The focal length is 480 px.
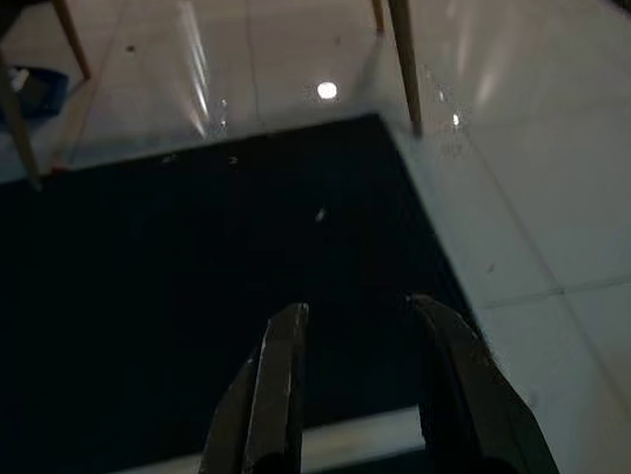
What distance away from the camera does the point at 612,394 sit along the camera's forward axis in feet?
2.63

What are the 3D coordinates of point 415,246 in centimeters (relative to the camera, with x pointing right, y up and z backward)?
(21.7, -2.1, -105.4)

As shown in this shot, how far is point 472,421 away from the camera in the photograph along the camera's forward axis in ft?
0.23

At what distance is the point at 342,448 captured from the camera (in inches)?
30.84

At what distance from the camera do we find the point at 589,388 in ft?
2.67

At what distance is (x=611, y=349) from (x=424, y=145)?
669 mm

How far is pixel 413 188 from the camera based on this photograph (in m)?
1.18

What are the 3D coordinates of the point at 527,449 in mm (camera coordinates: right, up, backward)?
(30, -30, -67)

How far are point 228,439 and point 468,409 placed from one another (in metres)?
0.04

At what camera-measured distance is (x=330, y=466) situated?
767mm

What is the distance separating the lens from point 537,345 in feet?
2.87

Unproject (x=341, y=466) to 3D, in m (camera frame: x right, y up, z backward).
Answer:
(0.041, -0.367, -0.764)

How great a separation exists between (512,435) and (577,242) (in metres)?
1.09

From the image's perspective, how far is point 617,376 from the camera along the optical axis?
2.695 ft

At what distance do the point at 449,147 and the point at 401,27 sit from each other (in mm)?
327

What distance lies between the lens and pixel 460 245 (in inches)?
41.22

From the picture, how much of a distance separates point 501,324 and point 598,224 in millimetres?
356

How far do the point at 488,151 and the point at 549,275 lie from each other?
408 millimetres
